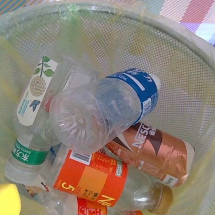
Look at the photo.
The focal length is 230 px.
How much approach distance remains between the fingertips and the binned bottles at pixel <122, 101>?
~14.4 centimetres
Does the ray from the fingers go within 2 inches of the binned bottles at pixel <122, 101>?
yes
